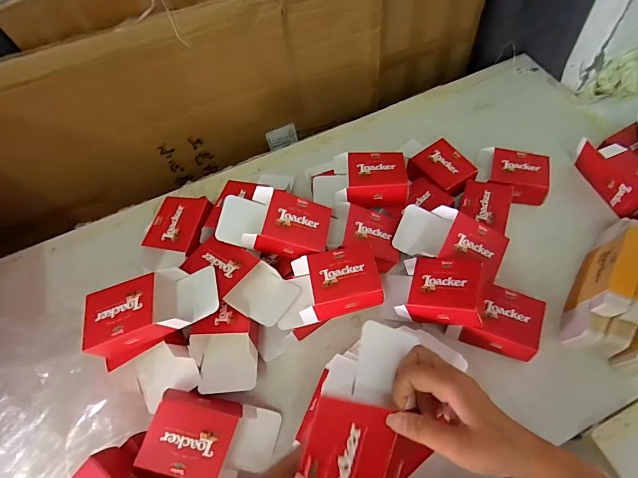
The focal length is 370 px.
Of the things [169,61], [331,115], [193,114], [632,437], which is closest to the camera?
[632,437]

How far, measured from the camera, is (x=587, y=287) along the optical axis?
0.518 metres

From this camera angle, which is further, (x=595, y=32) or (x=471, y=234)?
(x=595, y=32)

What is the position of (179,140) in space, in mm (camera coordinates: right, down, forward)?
(-304, -216, 830)

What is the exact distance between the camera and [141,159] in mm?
841

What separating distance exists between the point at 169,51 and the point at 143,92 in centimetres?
9.9

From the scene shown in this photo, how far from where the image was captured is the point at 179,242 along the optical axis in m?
0.598

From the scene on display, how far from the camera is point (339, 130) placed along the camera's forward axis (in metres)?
0.811

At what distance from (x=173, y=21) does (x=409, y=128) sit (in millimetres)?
484

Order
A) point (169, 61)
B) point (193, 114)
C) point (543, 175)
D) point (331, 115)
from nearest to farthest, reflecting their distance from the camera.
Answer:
1. point (543, 175)
2. point (169, 61)
3. point (193, 114)
4. point (331, 115)

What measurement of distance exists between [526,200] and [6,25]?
90.1cm

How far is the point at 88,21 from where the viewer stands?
61.8 centimetres

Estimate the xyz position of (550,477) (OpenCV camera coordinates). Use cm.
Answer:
(16.4, 16.9, 24.7)

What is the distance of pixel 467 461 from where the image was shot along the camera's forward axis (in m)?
0.260

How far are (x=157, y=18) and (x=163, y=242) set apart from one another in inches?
14.85

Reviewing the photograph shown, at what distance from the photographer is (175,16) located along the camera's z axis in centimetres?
63.6

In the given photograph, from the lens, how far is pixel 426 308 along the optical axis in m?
0.522

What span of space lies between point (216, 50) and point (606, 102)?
0.809 m

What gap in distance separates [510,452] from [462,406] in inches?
1.68

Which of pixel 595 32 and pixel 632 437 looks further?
pixel 595 32

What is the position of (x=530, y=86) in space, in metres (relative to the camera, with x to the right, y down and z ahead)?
(0.457, -0.329, 0.759)

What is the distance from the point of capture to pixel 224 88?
77.0cm
